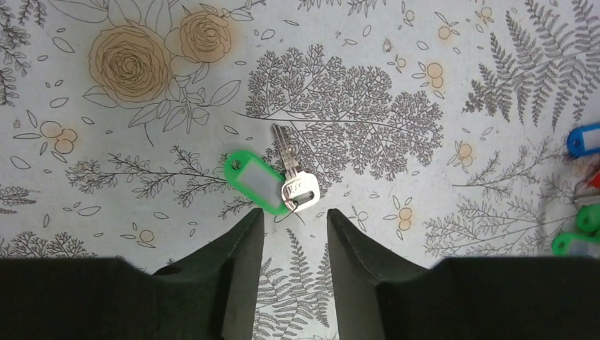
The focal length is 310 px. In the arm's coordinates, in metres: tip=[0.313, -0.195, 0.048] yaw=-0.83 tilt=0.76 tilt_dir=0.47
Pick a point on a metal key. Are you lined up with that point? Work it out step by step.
Metal key: pixel (301, 194)
Where the gripper would land, going straight down: (283, 195)
Offset right in the image ~ 0.011 m
Offset up in the image ~ 0.001 m
Image right, in the arm's axes = (cos(yaw), sin(yaw)) = (cos(-0.83), sin(-0.83)) = (0.675, -0.738)
Image up, in the arm's axes = (-sin(yaw), cos(yaw)) = (0.738, 0.675)
Move = offset right * image right + offset up * image up = 0.011 * (0.675, -0.738) + 0.001 * (0.738, 0.675) = (0.008, -0.007) m
Goal = tip + move = (0.313, -0.195) + (0.008, -0.007) = (0.321, -0.202) m
Length of the move = sqrt(0.008**2 + (-0.007)**2) = 0.011 m
Lined up (within 0.02 m)? 0.011 < 0.02, so yes
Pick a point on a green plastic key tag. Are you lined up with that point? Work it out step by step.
Green plastic key tag: pixel (250, 176)
Where the gripper would land, going straight down: (283, 195)
Offset right in the image ~ -0.018 m
Offset up in the image ~ 0.013 m
Image right, in the arm's axes = (cos(yaw), sin(yaw)) = (cos(-0.83), sin(-0.83)) = (0.675, -0.738)
Image up, in the arm's axes = (-sin(yaw), cos(yaw)) = (0.738, 0.675)
Move = offset right * image right + offset up * image up = -0.018 * (0.675, -0.738) + 0.013 * (0.738, 0.675) = (-0.003, 0.022) m
Goal = tip + move = (0.313, -0.195) + (-0.003, 0.022) = (0.310, -0.173) m
Length of the move = sqrt((-0.003)**2 + 0.022**2) = 0.022 m
Lined up (within 0.02 m)? 0.022 >= 0.02, so no
